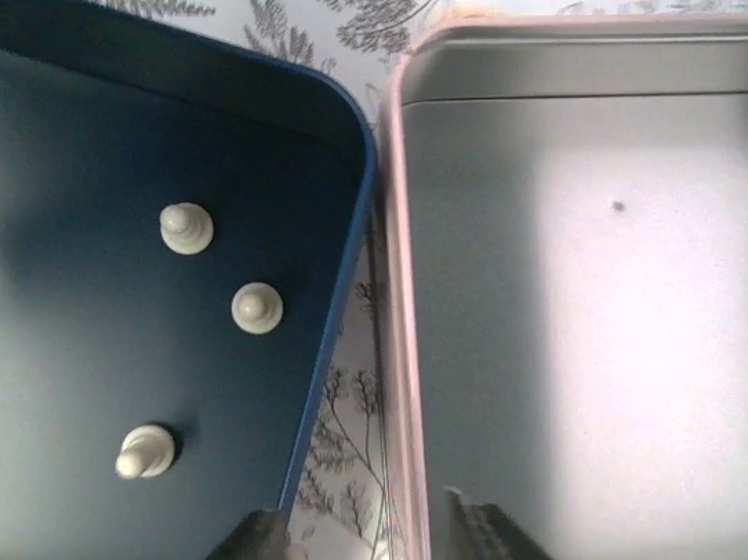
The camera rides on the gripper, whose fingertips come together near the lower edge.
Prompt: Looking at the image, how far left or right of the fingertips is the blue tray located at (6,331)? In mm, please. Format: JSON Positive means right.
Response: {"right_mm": -116}

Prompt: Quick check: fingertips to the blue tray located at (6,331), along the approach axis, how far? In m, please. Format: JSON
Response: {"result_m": 0.089}

